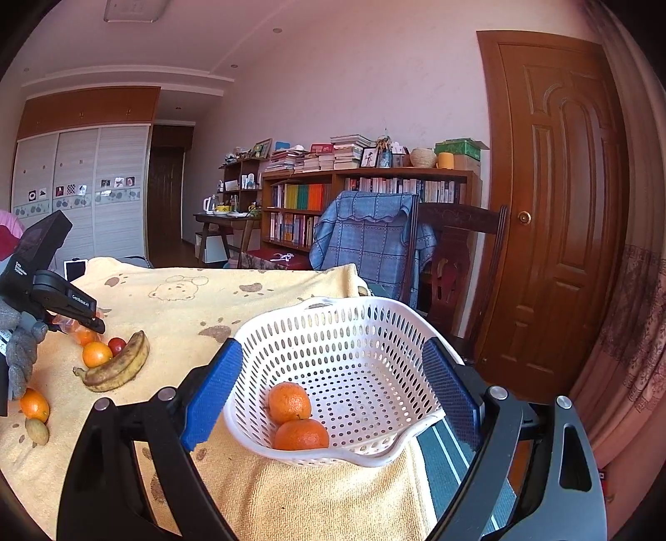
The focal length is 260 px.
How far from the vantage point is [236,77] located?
2764 millimetres

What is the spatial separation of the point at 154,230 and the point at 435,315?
5140 millimetres

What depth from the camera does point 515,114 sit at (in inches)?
34.53

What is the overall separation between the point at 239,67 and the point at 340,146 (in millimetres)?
2727

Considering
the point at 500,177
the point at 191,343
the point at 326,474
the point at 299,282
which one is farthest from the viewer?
the point at 500,177

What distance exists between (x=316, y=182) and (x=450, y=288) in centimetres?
117.6

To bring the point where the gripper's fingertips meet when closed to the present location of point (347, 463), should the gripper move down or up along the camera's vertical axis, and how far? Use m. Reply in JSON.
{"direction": "down", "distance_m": 0.112}

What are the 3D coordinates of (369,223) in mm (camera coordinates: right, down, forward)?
(188, -236, 1195)

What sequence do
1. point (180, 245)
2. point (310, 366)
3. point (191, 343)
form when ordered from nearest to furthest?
1. point (310, 366)
2. point (191, 343)
3. point (180, 245)

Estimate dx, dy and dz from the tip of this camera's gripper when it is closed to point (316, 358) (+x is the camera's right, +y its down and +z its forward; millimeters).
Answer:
(-15, 55, 133)

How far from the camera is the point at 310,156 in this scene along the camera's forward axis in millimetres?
1606

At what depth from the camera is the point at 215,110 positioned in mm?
3315

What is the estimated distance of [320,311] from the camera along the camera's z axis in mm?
262

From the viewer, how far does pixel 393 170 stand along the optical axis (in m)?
1.228

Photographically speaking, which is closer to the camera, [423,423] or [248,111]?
[423,423]

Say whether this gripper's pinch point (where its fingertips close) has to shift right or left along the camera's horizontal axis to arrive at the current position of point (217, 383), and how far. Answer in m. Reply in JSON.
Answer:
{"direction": "left", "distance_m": 0.045}

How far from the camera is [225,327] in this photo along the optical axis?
1.074 ft

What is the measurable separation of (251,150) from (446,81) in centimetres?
203.8

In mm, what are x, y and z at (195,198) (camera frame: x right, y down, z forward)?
(-2522, -1392, 4171)

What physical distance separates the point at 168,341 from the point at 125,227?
3.645m

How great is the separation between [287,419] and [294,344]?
3.59 inches

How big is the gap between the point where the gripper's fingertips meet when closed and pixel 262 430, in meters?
0.104

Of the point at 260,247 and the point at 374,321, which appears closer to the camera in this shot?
the point at 374,321

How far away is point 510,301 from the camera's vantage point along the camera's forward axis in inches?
43.26

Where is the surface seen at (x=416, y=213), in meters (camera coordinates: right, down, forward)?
(0.359, -0.248, 1.014)

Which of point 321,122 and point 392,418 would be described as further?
point 321,122

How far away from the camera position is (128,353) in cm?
20.8
